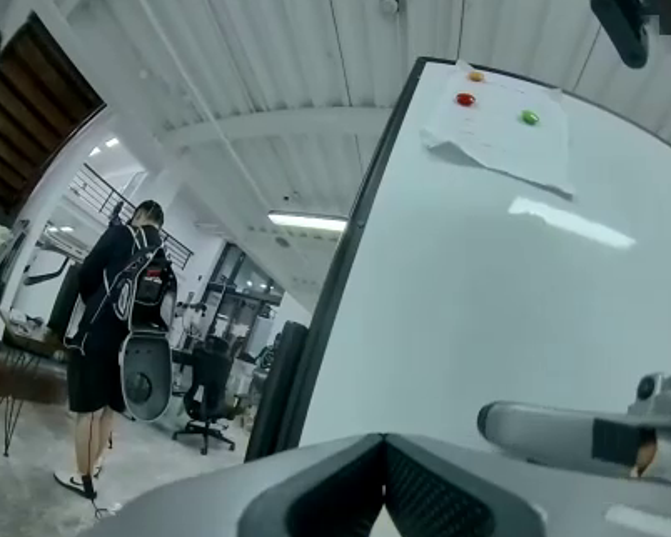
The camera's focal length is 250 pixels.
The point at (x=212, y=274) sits 11 ft from the camera.
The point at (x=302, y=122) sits 6 ft from the camera.
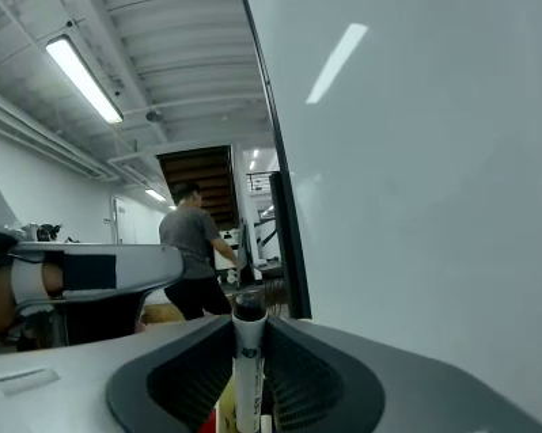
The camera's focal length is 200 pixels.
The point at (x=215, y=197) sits 12 ft from the camera.
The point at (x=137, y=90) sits 5 ft from the camera.
